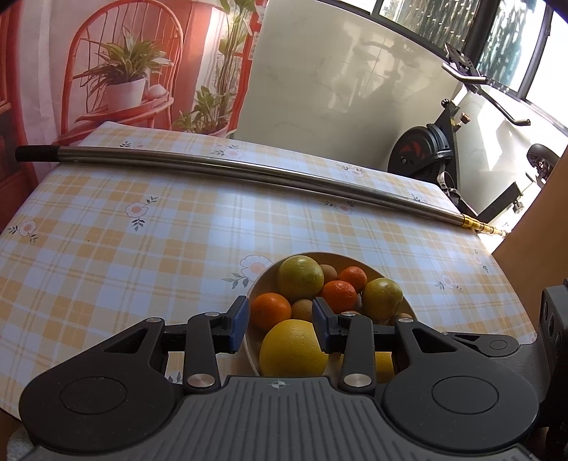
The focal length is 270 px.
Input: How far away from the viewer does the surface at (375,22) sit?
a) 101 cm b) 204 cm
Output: a) 101 cm
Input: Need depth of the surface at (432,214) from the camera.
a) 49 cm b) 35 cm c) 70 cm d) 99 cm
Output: a) 49 cm
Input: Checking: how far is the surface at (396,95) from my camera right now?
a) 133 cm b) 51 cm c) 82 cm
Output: a) 133 cm
